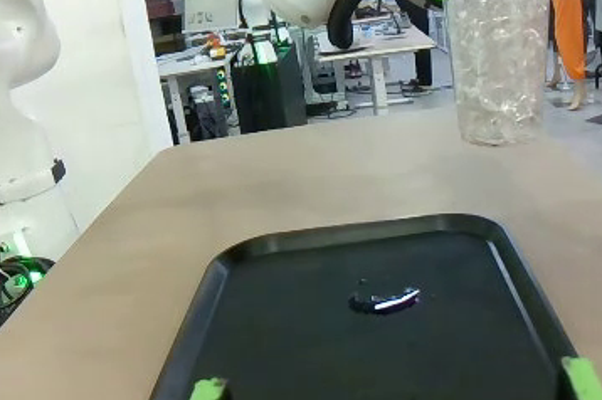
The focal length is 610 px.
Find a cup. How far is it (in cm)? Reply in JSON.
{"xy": [491, 29], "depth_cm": 35.3}
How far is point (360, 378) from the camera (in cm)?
35.6
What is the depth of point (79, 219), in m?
1.986
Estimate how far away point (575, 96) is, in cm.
405.7
